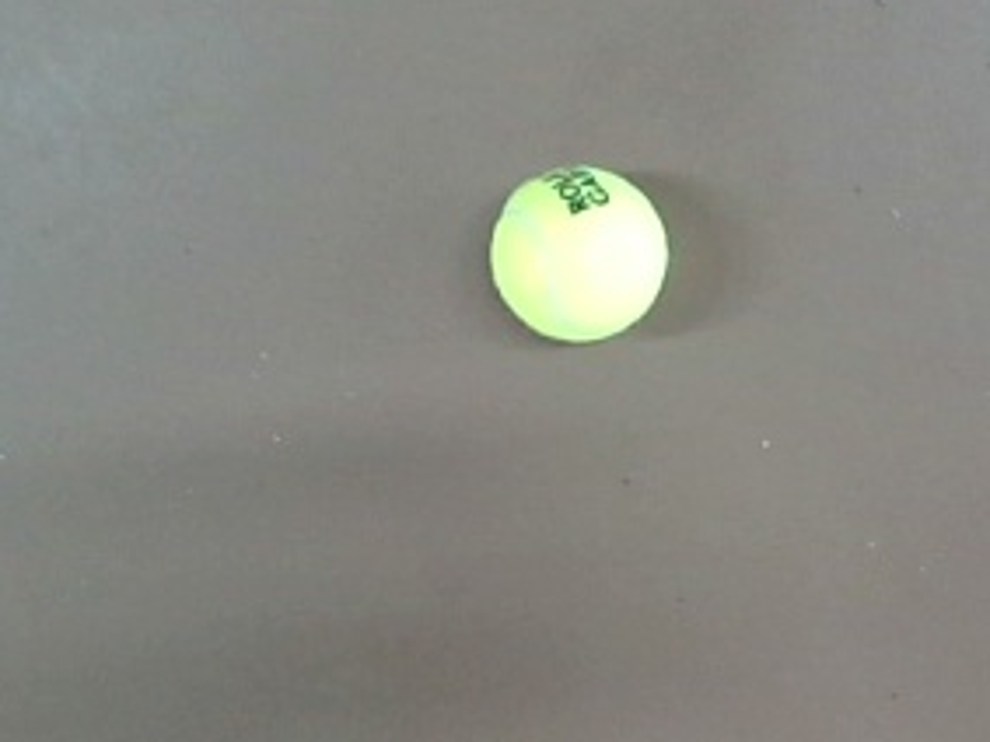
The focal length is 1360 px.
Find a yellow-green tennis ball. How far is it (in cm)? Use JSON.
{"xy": [578, 246], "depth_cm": 50.5}
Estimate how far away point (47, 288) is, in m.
0.587
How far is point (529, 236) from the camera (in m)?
0.508
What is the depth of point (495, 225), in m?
0.567
